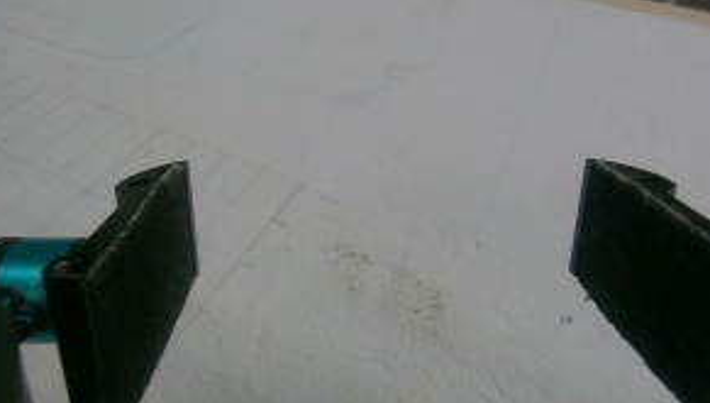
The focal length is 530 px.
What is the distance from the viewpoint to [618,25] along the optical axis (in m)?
0.348

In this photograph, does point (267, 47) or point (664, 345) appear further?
point (267, 47)

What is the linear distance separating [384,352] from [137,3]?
11.42 inches

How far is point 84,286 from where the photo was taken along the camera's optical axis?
6.2 cm

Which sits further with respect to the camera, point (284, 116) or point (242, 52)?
point (242, 52)

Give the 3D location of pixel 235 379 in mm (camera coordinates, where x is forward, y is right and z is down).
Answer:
(166, -37, 55)

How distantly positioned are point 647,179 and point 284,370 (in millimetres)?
120

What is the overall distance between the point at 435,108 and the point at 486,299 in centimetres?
11.5

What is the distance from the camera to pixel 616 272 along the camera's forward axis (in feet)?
0.306

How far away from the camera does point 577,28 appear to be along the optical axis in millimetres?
343

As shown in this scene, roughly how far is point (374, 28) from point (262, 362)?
230 mm

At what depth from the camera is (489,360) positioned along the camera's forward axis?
0.176 meters

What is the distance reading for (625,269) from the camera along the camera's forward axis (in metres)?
0.091

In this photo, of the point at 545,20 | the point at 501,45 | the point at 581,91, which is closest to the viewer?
the point at 581,91

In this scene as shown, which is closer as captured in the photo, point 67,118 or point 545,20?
point 67,118

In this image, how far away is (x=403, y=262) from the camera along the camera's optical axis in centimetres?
20.1

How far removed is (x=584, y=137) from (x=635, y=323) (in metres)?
0.192

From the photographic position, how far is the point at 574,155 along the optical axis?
252 mm

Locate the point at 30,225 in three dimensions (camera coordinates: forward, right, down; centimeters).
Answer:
(20.3, -12.8, 1.0)

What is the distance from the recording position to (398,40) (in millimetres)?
321

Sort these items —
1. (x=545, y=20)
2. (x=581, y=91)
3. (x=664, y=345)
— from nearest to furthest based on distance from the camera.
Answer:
(x=664, y=345), (x=581, y=91), (x=545, y=20)

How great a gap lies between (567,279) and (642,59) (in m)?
0.188

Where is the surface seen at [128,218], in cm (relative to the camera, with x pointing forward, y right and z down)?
(7.7, -3.4, 0.3)
